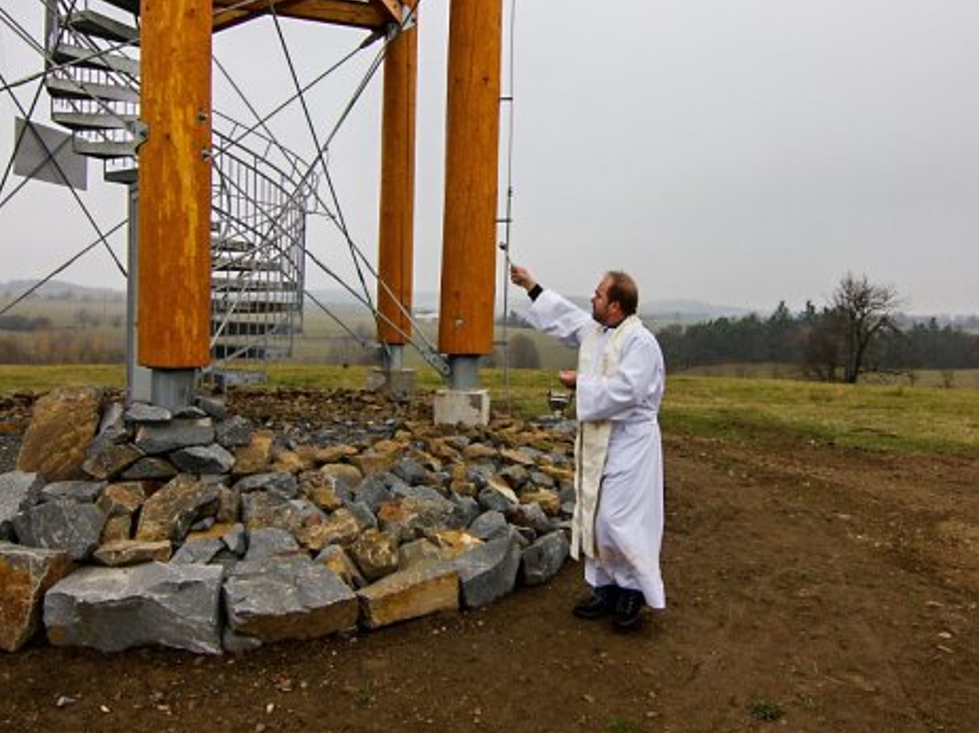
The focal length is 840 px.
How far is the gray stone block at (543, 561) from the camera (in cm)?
504.7
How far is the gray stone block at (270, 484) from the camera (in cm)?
520.7
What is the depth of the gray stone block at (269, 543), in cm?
461.7
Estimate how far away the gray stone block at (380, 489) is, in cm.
546.9
